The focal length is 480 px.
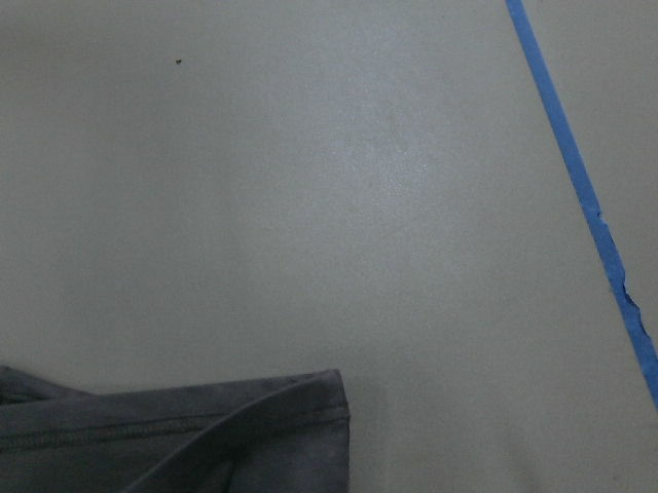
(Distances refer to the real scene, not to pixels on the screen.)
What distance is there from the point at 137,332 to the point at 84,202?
8.3 cm

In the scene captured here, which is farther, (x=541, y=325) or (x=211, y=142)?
(x=211, y=142)

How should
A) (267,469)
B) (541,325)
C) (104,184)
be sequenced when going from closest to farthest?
(267,469) < (541,325) < (104,184)

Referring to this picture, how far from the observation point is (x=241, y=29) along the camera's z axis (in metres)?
0.307

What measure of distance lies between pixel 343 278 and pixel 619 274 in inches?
5.68

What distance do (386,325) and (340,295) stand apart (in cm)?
2.8

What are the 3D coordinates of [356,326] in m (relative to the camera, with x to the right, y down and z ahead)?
(0.013, 0.042, 0.244)

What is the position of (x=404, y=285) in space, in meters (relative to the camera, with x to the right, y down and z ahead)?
(0.039, 0.021, 0.250)

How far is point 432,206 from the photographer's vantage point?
10.39 inches

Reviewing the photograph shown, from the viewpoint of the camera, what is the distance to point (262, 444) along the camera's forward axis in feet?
0.728

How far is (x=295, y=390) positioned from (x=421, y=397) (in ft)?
0.200

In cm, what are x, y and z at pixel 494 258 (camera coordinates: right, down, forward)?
(8.7, 0.7, 25.3)

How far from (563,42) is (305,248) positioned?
0.209m

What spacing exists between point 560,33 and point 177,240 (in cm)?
26.7

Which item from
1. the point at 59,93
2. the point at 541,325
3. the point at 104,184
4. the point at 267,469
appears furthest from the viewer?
the point at 59,93

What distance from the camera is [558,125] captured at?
0.278 meters

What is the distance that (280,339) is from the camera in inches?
9.53

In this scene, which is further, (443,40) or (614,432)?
(443,40)

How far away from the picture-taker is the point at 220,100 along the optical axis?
0.290 meters

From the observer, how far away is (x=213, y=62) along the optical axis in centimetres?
29.9

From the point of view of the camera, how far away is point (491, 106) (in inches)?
11.17

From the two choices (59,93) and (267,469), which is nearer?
(267,469)

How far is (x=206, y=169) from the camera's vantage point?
275mm
